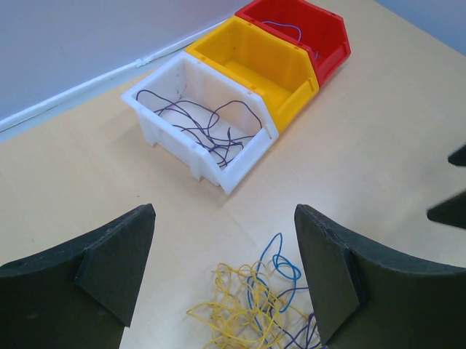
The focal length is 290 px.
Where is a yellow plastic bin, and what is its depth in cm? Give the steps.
Position in the image: (267, 65)
Edges: (217, 26), (306, 103)
Apparent span = sqrt((306 - 217)**2 + (103 - 26)**2) = 118 px
True span ~ 18.4 cm
Depth = focal length * true span / apparent span = 290 * 18.4 / 118 = 45.2 cm
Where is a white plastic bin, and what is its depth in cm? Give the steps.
Position in the image: (185, 79)
Edges: (147, 77), (258, 160)
Apparent span = sqrt((258 - 147)**2 + (160 - 77)**2) = 139 px
True span ~ 18.6 cm
Depth = focal length * true span / apparent span = 290 * 18.6 / 139 = 38.8 cm
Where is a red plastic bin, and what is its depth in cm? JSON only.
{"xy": [324, 38], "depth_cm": 50.9}
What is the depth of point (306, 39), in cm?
52.8
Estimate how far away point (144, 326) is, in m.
0.311
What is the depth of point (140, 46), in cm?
49.8
